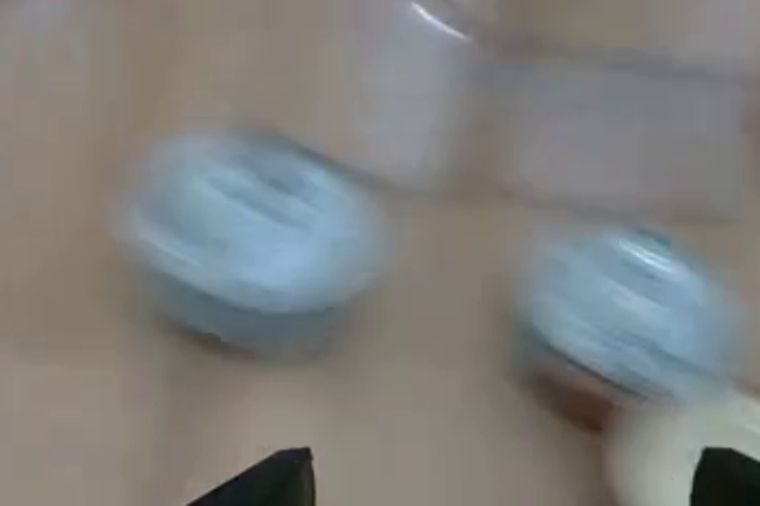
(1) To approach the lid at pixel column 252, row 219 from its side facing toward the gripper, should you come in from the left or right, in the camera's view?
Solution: right
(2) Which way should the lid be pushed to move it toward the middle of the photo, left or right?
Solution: right
